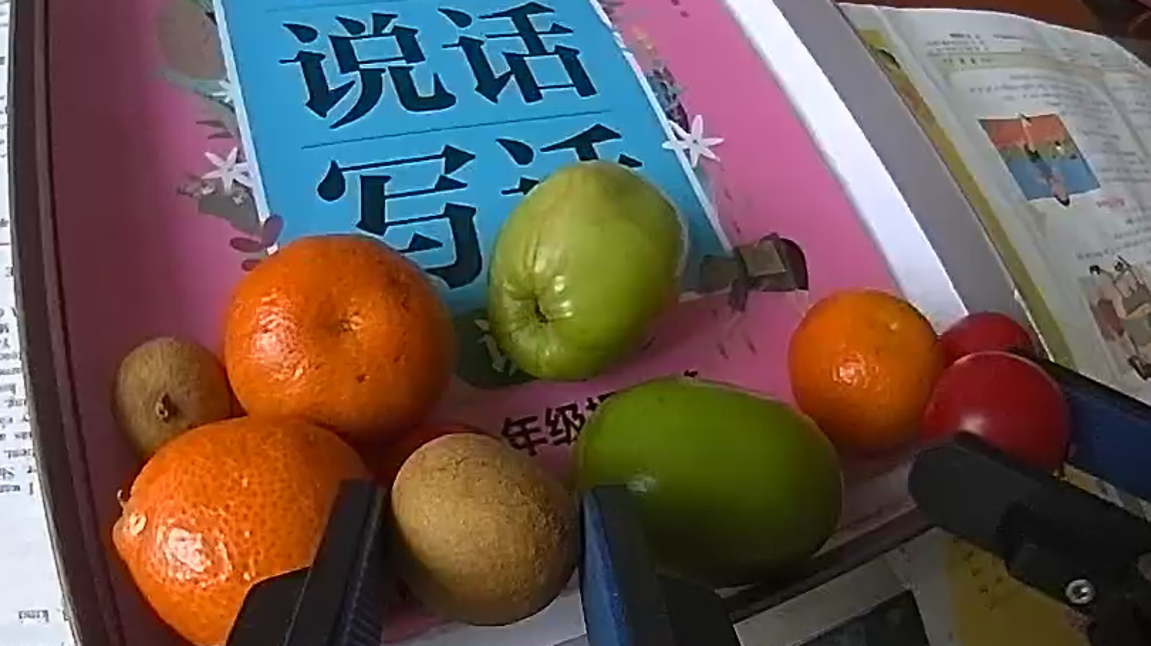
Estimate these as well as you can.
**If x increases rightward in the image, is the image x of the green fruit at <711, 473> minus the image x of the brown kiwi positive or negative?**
Positive

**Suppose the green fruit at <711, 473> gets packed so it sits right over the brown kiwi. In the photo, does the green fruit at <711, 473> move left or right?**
Left

